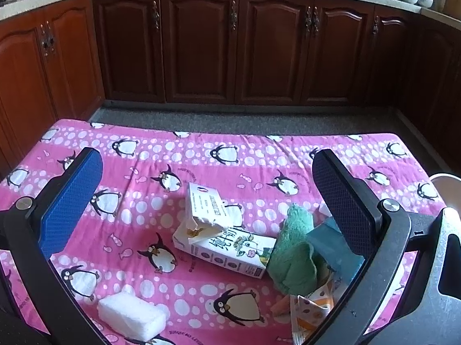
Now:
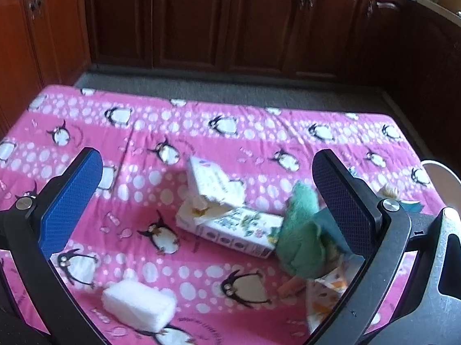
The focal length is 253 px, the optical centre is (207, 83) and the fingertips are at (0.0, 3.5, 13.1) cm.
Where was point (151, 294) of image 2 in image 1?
[144, 307]
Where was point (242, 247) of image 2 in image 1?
[235, 267]
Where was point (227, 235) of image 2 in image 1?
[220, 255]
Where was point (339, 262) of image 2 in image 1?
[327, 281]
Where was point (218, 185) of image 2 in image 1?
[211, 208]
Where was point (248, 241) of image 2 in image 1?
[241, 261]
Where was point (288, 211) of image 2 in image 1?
[281, 232]
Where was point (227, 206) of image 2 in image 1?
[218, 227]
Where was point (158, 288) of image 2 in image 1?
[154, 303]
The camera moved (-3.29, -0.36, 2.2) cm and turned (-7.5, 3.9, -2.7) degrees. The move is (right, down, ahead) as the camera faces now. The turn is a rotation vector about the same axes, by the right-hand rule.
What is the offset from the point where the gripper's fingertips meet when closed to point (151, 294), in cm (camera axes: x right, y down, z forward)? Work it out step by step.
Match in image 1: (144, 307)
Lens distortion: too large to triangulate
Estimated depth ≈ 16.7 cm
Right of the camera ≈ -5.2 cm
Down from the camera ≈ 19.5 cm
Offset = (right, down, depth) − fingertips = (-5.2, 19.5, 16.7) − (0.0, 3.5, 13.1) = (-5.2, 16.0, 3.6) cm
Would closing now pinch that exact spot? no
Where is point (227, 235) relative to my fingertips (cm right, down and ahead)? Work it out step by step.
Match in image 1: (220, 255)
Lens distortion: too large to triangulate
Estimated depth ≈ 24.1 cm
Right of the camera ≈ 2.2 cm
Down from the camera ≈ 16.7 cm
Offset = (right, down, depth) − fingertips = (2.2, 16.7, 24.1) − (0.0, 3.5, 13.1) = (2.2, 13.2, 11.0) cm
Would closing now pinch that exact spot? no
